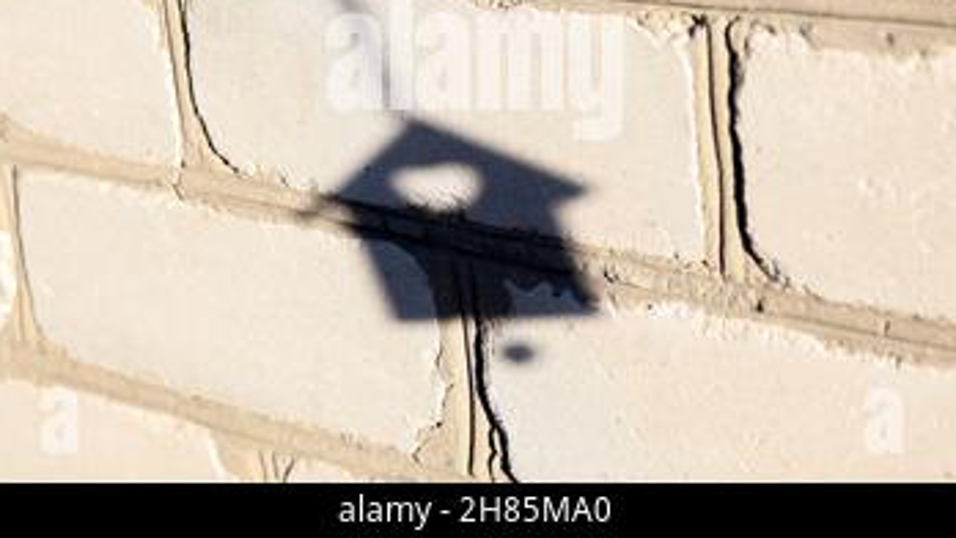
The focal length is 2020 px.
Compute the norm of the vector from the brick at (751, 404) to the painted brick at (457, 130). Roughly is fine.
approximately 7 in
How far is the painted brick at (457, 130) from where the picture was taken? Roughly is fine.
approximately 35 in
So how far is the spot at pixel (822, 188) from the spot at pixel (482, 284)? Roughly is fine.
approximately 7 in
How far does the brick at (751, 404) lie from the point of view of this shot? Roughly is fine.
approximately 34 in
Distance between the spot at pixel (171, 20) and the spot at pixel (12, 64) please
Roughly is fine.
approximately 4 in
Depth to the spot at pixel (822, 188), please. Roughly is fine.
approximately 32 in
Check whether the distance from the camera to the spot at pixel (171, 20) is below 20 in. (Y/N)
N
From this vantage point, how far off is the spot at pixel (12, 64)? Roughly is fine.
approximately 39 in
